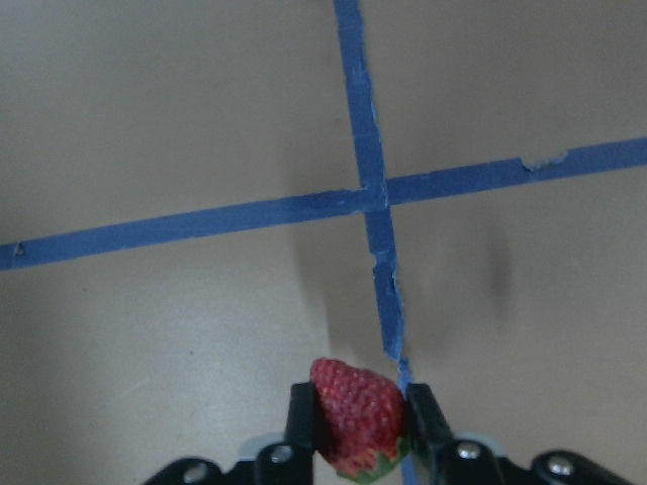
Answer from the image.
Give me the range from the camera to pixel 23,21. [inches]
About 7 in.
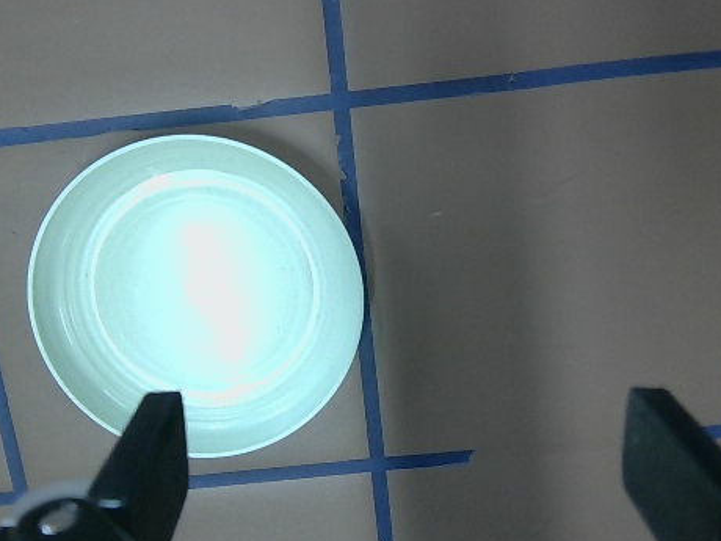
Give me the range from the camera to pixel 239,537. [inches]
About 20 in.
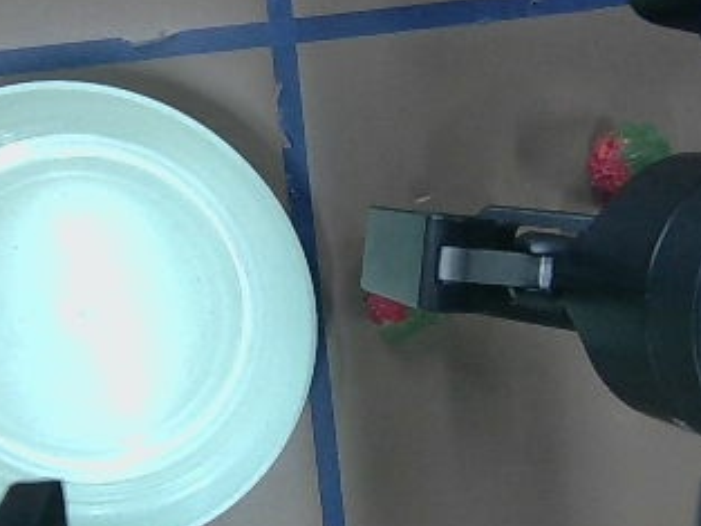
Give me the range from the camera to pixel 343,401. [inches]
About 18 in.
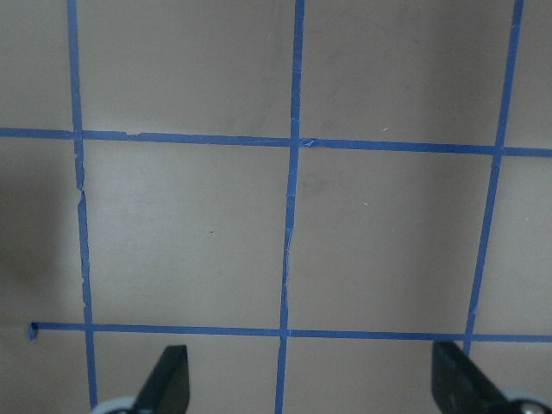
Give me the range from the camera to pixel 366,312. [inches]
About 20 in.
